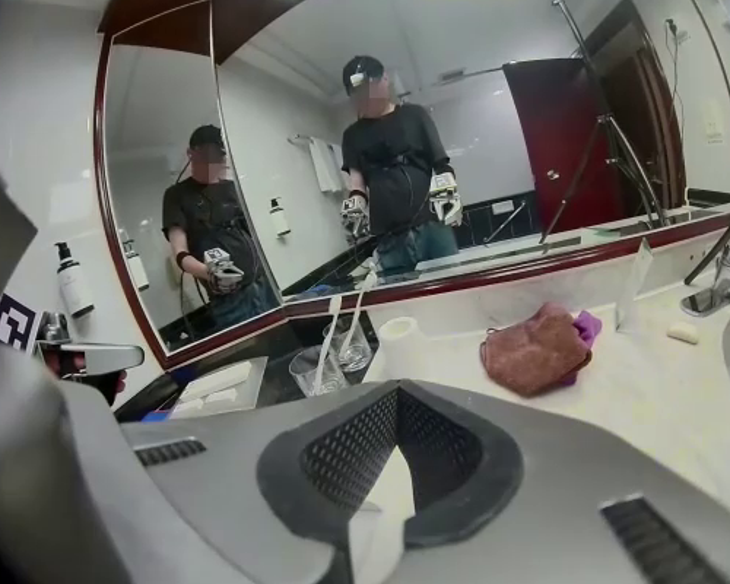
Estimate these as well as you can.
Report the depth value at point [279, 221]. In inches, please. That's 36.4 in.
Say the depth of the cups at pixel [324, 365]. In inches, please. Looks like 14.2 in.
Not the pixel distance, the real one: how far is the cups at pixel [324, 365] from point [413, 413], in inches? I get 11.6 in.
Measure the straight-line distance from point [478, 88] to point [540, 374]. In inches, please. I get 106.1 in.
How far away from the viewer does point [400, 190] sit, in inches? About 35.1 in from the camera.
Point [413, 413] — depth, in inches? Around 3.4 in.
